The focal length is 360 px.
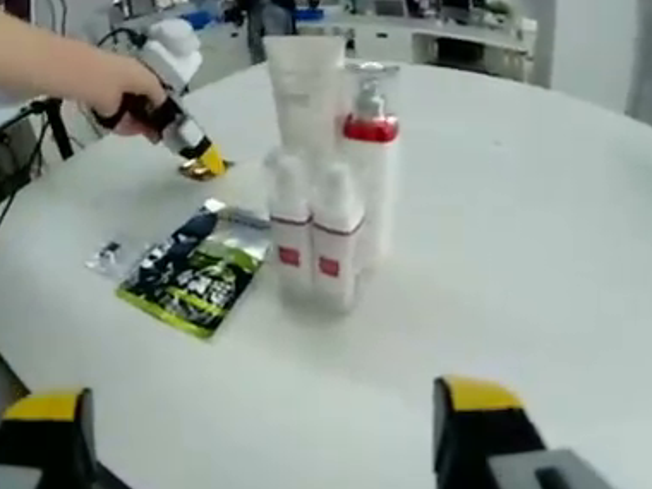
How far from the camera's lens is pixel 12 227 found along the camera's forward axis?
14.40 inches

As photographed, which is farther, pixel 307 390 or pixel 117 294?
pixel 117 294

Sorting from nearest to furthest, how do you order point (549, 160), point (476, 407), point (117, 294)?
point (476, 407), point (117, 294), point (549, 160)

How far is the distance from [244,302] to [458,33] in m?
2.568

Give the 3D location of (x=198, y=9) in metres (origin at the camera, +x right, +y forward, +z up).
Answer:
(-1.125, 2.729, 2.243)

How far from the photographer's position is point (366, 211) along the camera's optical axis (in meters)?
0.268

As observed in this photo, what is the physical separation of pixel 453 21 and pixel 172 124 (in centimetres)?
324.7

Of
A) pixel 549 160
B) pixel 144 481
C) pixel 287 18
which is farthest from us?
pixel 287 18

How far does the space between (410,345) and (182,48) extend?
0.367 meters

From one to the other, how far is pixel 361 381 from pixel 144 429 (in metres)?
0.145

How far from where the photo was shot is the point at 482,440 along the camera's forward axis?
0.078m

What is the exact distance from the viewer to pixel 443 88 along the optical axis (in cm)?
78.6

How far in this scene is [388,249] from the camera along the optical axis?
33.0 cm

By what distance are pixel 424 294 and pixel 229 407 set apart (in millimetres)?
173

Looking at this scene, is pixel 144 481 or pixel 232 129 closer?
pixel 144 481

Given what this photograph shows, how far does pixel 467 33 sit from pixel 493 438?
2756mm

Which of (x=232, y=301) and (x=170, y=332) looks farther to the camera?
(x=232, y=301)

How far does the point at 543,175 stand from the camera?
1.458 ft

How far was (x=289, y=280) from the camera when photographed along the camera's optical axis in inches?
10.27

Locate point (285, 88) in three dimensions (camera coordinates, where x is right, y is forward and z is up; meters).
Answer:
(-0.026, 0.241, 0.112)

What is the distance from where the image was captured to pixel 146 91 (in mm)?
313

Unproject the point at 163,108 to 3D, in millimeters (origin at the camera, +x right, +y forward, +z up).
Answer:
(-171, 341, 147)

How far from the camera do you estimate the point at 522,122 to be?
61.8 centimetres
